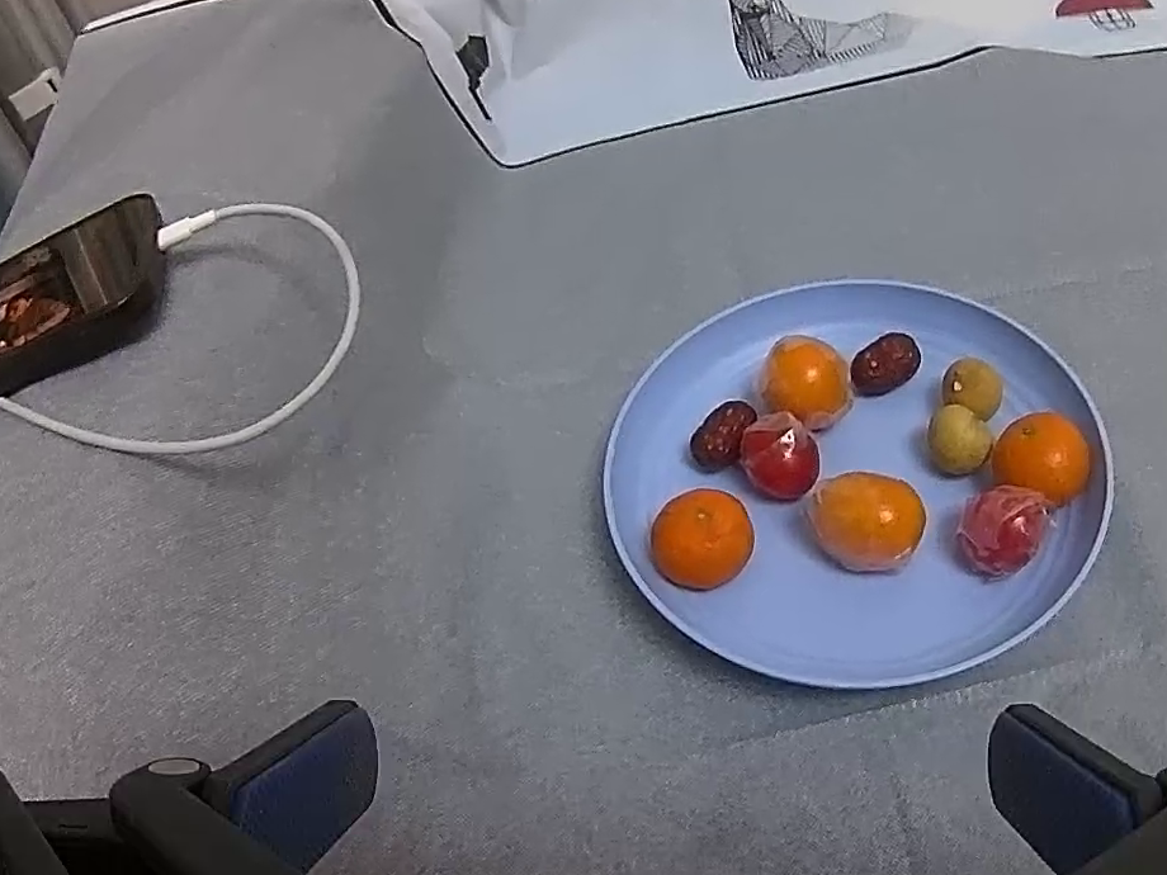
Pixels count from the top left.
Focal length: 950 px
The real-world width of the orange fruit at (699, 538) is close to 37 mm.
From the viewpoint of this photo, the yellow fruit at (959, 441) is 356 mm away.
